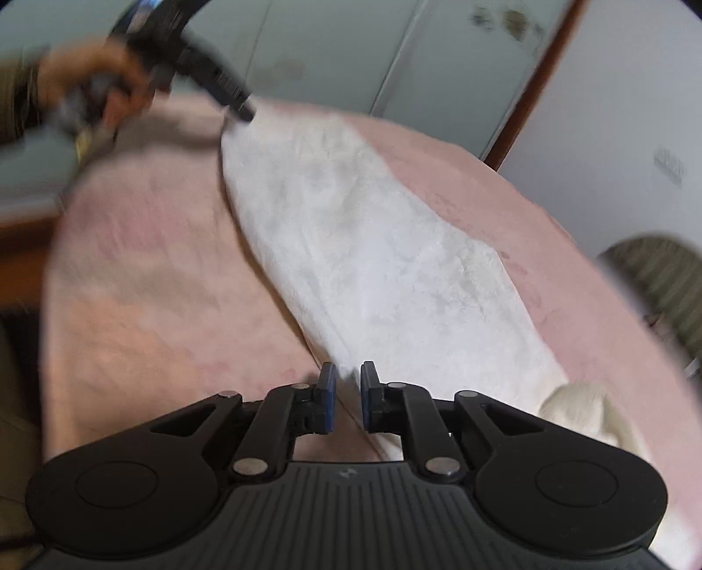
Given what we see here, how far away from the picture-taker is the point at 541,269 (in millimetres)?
491

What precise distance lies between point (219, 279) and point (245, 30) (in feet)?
3.207

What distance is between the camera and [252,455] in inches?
2.39

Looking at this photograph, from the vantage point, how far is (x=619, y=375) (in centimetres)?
37.2

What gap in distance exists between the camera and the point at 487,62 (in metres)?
1.173

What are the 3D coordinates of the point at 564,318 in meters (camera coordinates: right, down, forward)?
(0.315, 0.032, 0.409)

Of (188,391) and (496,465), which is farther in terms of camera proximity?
(188,391)

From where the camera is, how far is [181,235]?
24.3 centimetres

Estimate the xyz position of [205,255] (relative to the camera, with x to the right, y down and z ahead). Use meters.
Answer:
(-0.117, -0.033, 0.239)

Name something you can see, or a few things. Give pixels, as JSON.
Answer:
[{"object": "pants", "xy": [373, 246]}]

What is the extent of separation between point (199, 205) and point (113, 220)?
8.6 cm

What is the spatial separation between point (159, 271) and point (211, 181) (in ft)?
0.475

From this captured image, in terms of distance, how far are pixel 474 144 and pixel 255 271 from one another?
5.764ft

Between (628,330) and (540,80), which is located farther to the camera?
(540,80)

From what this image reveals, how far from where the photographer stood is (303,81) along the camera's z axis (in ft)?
3.197

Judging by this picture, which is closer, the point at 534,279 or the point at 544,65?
the point at 534,279

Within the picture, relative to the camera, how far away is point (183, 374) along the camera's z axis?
16.6 cm

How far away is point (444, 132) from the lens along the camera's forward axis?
1.448 m
